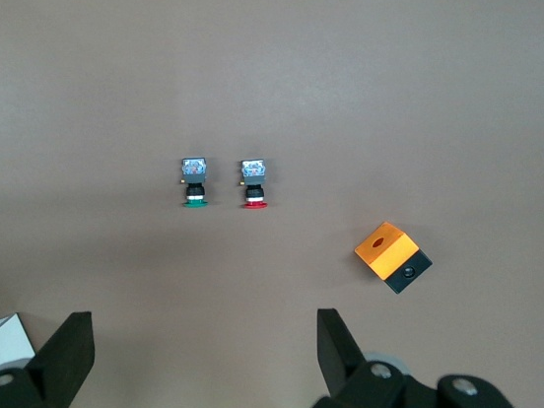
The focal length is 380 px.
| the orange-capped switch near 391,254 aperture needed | 9.1 centimeters. |
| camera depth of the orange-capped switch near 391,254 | 56.5 centimeters. |
